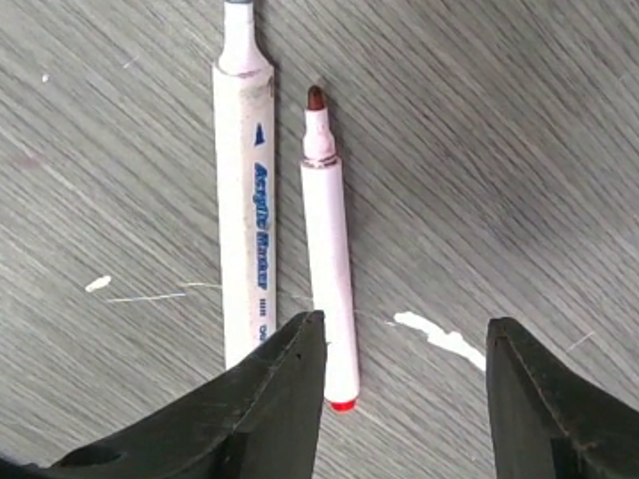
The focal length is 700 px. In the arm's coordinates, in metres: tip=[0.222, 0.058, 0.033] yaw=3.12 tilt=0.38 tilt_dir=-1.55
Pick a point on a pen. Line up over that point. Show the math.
Pen: at (323, 177)
Spot straight below the gripper: (407, 268)
Offset right in the picture ≈ -0.018 m
Offset up in the picture ≈ 0.028 m
Picture right, in the arm's axes = (cos(yaw), sin(yaw)) = (cos(3.12), sin(3.12)) = (-1.000, 0.022)
Picture up, in the arm's axes = (-sin(yaw), cos(yaw)) = (-0.022, -1.000)
Move = offset right × picture right + offset up × picture up = -0.018 × (-1.000, 0.022) + 0.028 × (-0.022, -1.000) = (0.017, -0.028) m
Goal = tip + move = (0.222, 0.058) + (0.017, -0.028) = (0.239, 0.030) m
Length of the move = √(0.017² + (-0.028)²) = 0.033 m
Lined up already (within 0.02 m)? 0.033 ≥ 0.02, so no
